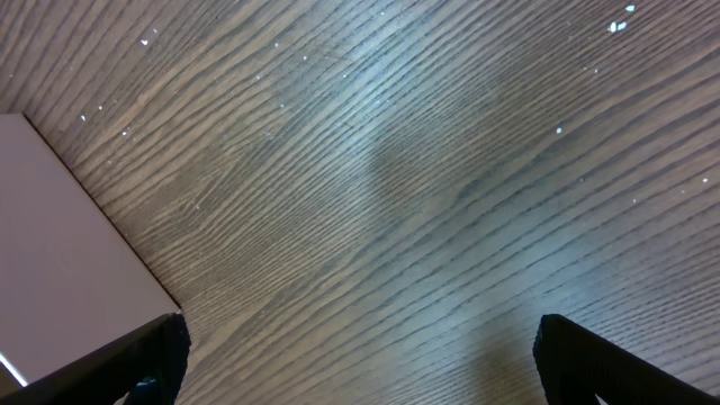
3D distance between the spot at (275, 108) and the spot at (47, 249): 17 cm
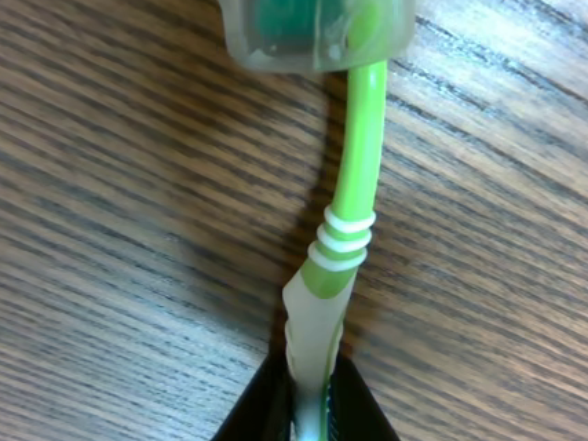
3D distance between the spot at (380, 436) and the spot at (464, 36): 6 cm
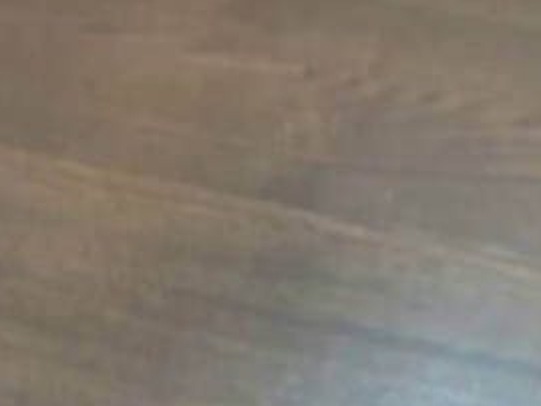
3D distance between the spot at (75, 93) and the spot at (204, 143): 10 cm
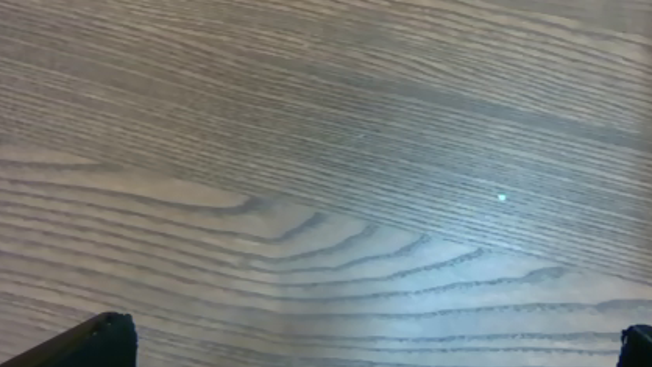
3D distance between the spot at (376, 231) and the spot at (155, 261): 12 cm
